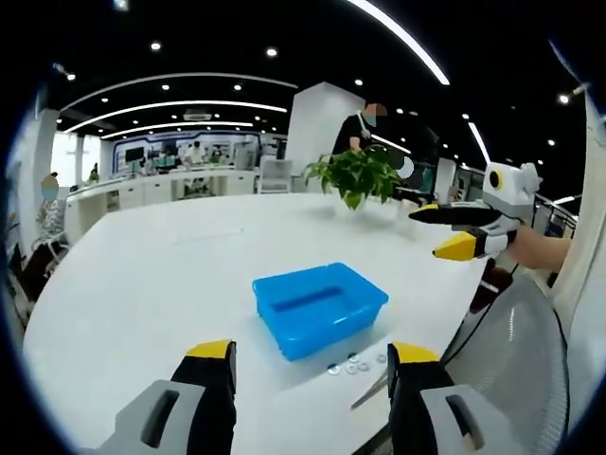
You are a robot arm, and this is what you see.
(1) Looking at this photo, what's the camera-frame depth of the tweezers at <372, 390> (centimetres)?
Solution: 18.4
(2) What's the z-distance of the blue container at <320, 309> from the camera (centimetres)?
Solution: 31.0
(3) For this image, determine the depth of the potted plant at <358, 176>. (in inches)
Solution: 25.9
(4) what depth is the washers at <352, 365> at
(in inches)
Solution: 8.6
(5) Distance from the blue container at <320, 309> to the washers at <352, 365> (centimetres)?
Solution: 11.1
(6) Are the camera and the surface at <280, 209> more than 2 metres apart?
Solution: No.
